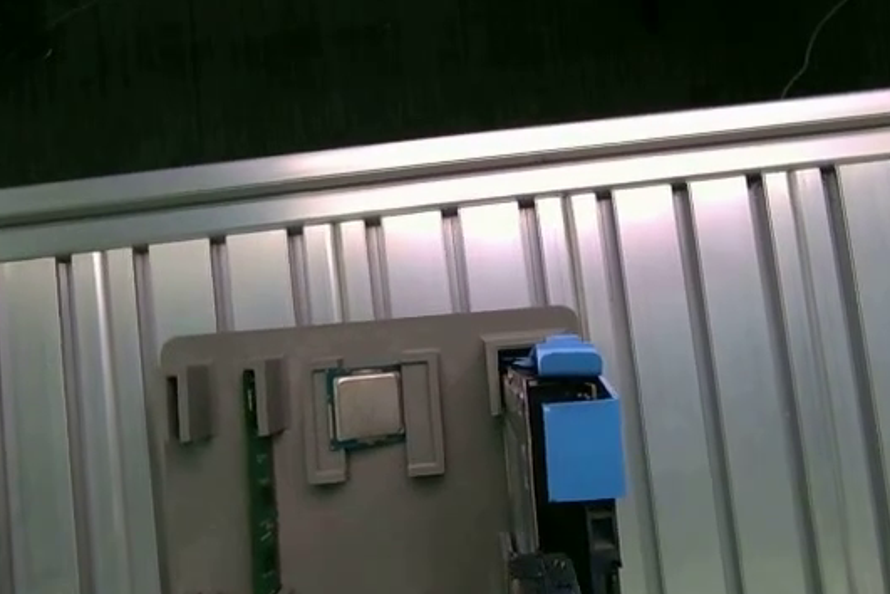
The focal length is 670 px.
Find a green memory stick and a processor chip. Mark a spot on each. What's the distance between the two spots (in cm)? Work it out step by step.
Green memory stick: at (260, 526), depth: about 30.0 cm
Processor chip: at (366, 406), depth: about 31.3 cm
Difference in the image plane: about 6.9 cm
Depth difference = 31.3 - 30.0 = 1.3 cm
Total distance = sqrt(difference in the image plane^2 + depth difference^2) = sqrt(6.9^2 + 1.3^2) = 7.0 cm
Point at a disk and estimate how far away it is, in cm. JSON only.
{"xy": [565, 425], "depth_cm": 17.4}
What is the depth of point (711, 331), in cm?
33.6
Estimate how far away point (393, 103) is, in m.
1.157
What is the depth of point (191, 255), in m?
0.333
